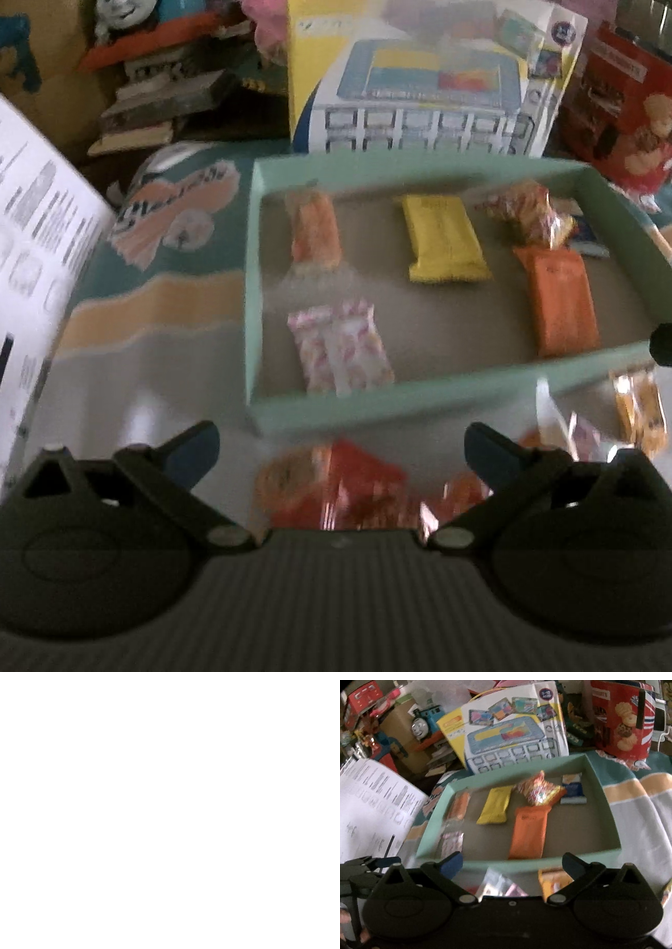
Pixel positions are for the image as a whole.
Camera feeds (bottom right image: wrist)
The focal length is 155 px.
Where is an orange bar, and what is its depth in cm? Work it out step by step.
Pixel: (530, 832)
Edges: (513, 830), (545, 834)
Size in the image = sqrt((545 - 513)^2 + (834 - 830)^2) = 32 px
Physical size: about 5.7 cm
Distance from the camera = focal length * physical size / size in the image = 155 * 5.7 / 32 = 27.6 cm
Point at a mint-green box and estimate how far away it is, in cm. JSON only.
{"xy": [605, 804], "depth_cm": 22.1}
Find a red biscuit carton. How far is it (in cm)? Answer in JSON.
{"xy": [624, 717], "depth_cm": 22.8}
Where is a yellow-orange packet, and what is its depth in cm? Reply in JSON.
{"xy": [553, 882], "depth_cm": 21.0}
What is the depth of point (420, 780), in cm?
68.0
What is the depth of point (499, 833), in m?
0.316
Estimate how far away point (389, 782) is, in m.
0.444
